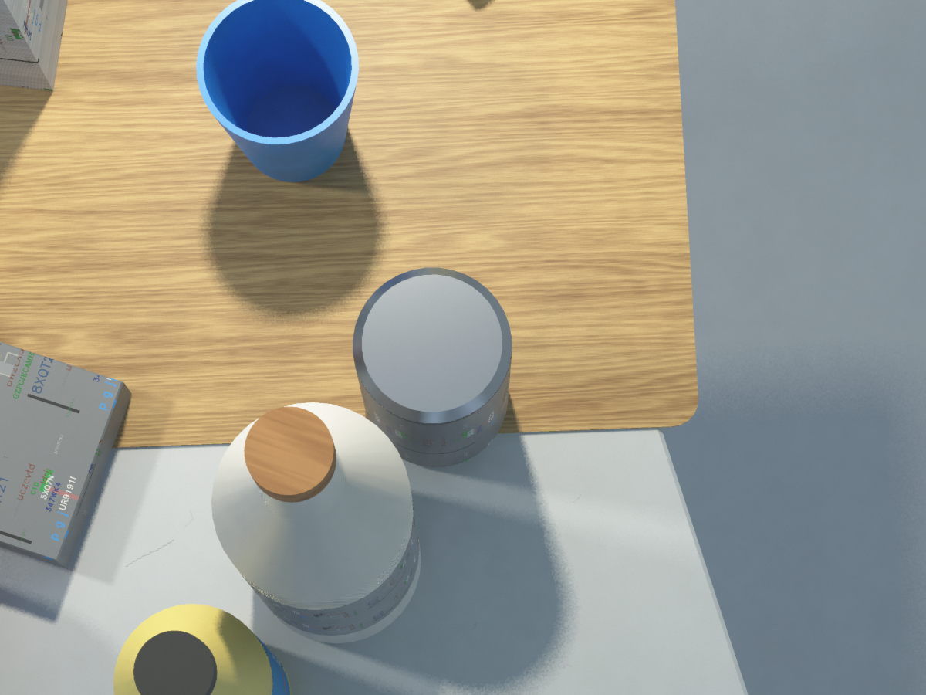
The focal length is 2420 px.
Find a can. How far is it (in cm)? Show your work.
Pixel: (434, 364)
Edges: (356, 367), (510, 367)
Apparent size = 510 − 356 = 154 px
Actual size ≈ 6.4 cm
Distance = focal length × actual size ÷ apparent size = 2420 × 6.4 ÷ 154 = 100.6 cm
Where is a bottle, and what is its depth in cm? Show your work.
Pixel: (319, 520)
Edges: (244, 577), (403, 464)
Apparent size = √((403 − 244)² + (577 − 464)²) = 195 px
Actual size ≈ 7.3 cm
Distance = focal length × actual size ÷ apparent size = 2420 × 7.3 ÷ 195 = 90.6 cm
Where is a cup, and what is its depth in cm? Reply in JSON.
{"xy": [281, 83], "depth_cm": 113.8}
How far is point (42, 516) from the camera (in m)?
1.07
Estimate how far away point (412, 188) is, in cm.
113.6
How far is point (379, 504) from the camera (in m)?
0.89
